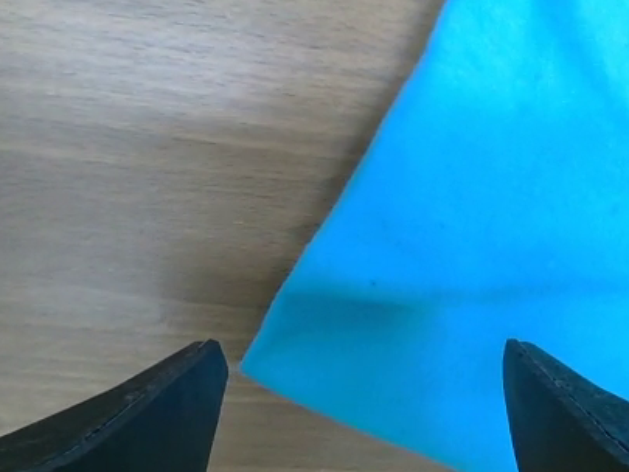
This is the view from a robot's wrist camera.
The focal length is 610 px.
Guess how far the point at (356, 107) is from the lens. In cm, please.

17.9

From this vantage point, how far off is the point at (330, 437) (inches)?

7.7

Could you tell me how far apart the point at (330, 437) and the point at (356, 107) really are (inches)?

4.1

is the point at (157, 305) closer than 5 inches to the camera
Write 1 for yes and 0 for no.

0

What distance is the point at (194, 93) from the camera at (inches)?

6.9

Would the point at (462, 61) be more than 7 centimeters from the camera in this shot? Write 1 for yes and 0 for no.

1

